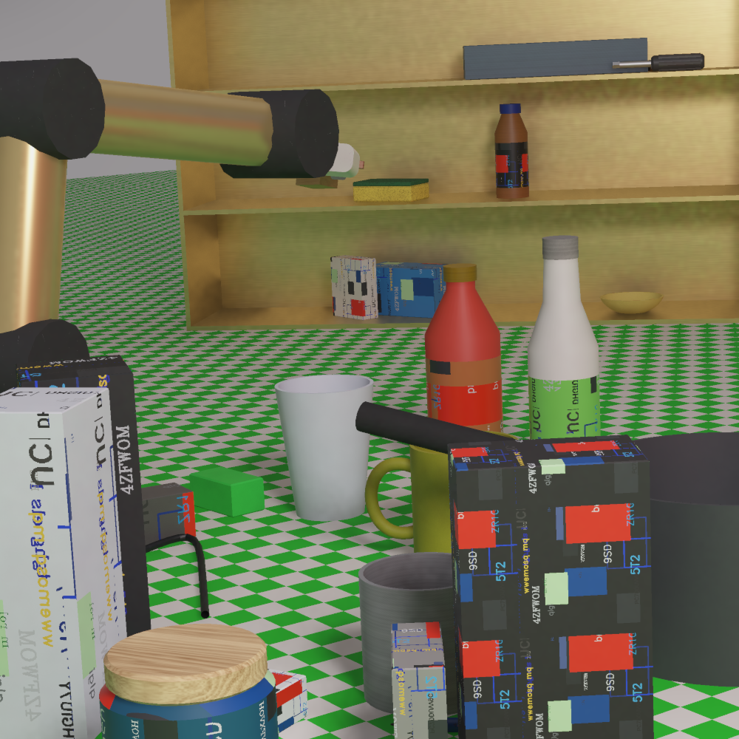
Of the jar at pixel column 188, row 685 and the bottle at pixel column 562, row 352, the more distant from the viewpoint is the bottle.
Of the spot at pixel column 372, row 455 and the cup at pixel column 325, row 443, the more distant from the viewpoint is the spot at pixel column 372, row 455.
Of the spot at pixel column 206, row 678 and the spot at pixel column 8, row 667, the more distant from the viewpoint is the spot at pixel column 8, row 667.
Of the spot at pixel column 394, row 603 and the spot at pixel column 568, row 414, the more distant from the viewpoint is the spot at pixel column 568, row 414.
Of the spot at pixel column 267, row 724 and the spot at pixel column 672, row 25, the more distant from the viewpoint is the spot at pixel column 672, row 25.
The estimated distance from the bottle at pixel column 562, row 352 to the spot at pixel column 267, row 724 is 0.7 metres.
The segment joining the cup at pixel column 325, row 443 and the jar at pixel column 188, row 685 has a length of 0.6 metres.
